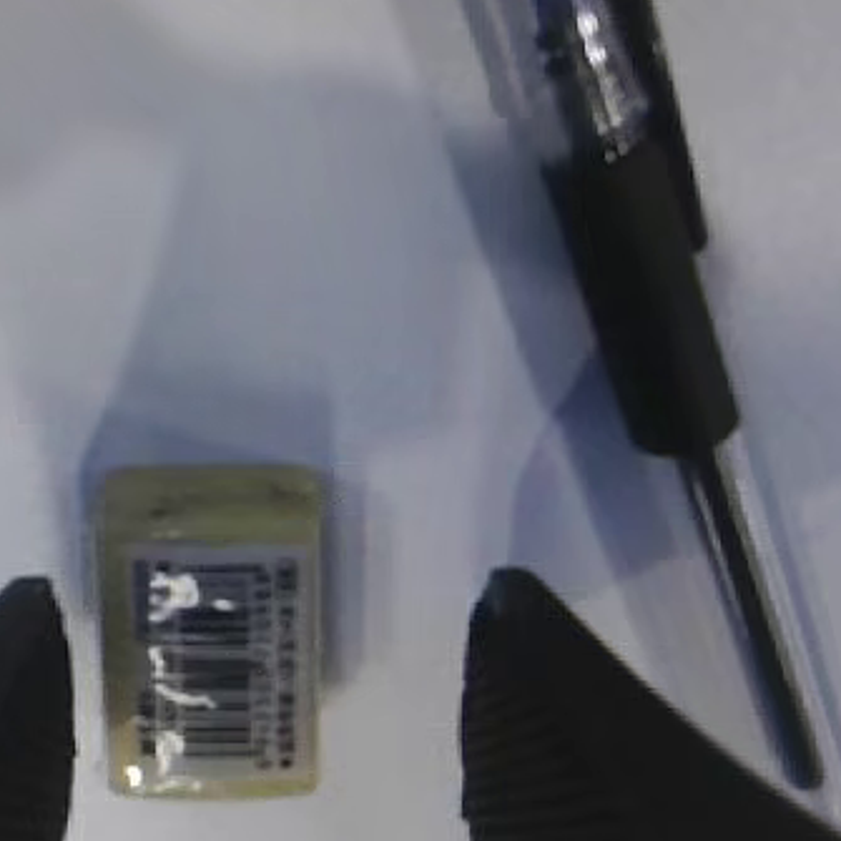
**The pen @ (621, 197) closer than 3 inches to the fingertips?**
yes

